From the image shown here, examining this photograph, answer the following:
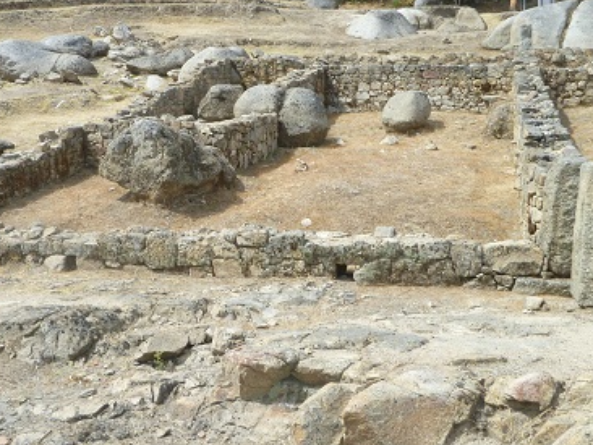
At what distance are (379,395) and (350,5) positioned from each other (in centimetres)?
3319

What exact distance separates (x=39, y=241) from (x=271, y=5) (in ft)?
82.1

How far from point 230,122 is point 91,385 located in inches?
323

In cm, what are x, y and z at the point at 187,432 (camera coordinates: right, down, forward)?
(-67, 128, 510)

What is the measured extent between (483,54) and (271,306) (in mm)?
17104

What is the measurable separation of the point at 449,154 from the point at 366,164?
5.35ft

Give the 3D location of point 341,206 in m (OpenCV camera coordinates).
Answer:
(0.59, -0.22, 11.14)

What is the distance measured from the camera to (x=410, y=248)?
7.68 m

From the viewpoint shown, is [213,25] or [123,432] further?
[213,25]

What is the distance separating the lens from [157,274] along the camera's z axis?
26.9 feet

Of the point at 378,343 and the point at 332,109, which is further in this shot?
the point at 332,109

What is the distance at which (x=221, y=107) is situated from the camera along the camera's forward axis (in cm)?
1562

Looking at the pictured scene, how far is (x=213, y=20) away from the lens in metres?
28.9

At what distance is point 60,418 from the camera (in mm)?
5195

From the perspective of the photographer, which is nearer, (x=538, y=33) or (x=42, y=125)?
(x=42, y=125)

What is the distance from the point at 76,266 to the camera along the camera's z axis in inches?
333

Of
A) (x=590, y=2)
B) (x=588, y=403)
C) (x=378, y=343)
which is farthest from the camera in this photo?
(x=590, y=2)

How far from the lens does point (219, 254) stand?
8111mm

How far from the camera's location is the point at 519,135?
12.9 metres

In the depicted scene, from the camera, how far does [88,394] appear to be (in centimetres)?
553

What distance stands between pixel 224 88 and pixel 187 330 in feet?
33.3

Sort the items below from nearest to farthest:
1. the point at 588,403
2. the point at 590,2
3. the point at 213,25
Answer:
the point at 588,403, the point at 590,2, the point at 213,25

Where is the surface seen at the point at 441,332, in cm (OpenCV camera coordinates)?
(100, 76, 593)
